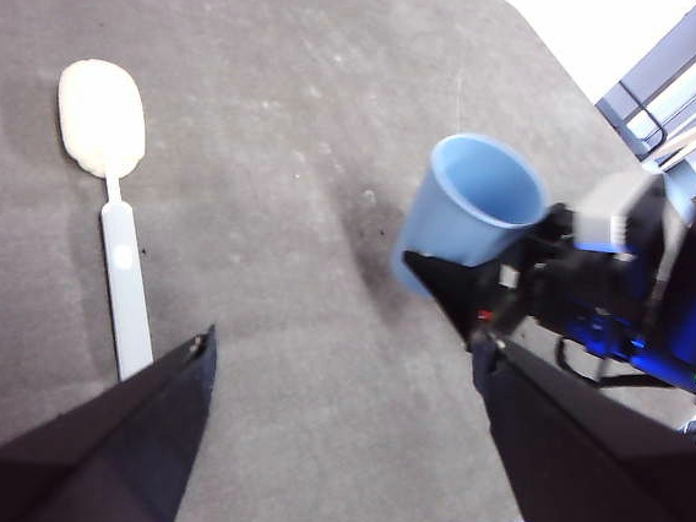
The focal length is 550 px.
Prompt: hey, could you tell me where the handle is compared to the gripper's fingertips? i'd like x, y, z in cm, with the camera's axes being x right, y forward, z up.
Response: (-13.7, 21.0, 0.3)

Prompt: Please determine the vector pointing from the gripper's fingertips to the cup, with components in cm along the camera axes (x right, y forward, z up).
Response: (10.5, 30.3, 5.7)

